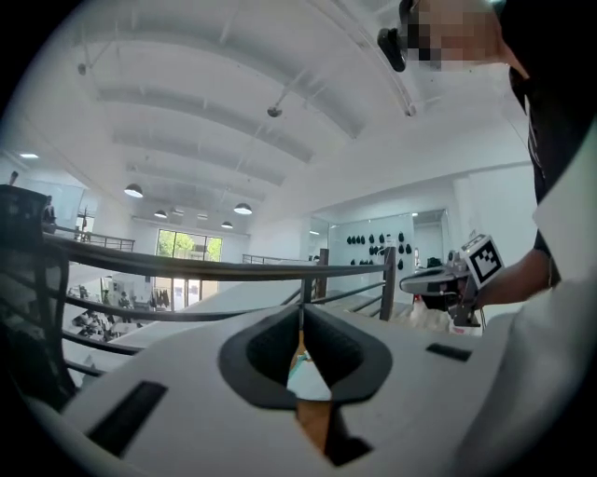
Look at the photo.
Query: From the camera's point of view, which is nearer: pixel (352, 287) or pixel (293, 290)?
1: pixel (352, 287) 2: pixel (293, 290)
Result: 2
Query: From the camera's point of view, which is nearer: pixel (311, 129) or pixel (347, 269)?
1: pixel (311, 129) 2: pixel (347, 269)
Result: 2
Query: From the camera's point of view, which is nearer: pixel (294, 116) or pixel (256, 158)?
1: pixel (294, 116) 2: pixel (256, 158)
Result: 1
Query: Let me know the depth of pixel (300, 201).
1: 7.33 m 2: 14.25 m 3: 3.77 m
Result: 3
Query: Straight-line distance, pixel (347, 269) to pixel (300, 201)?
1: 0.89 m 2: 1.63 m 3: 3.00 m 4: 5.52 m
Result: 3
Query: Quick check: how far is pixel (294, 116) from pixel (293, 290)?
1: 1.62 m 2: 3.45 m
Result: 2
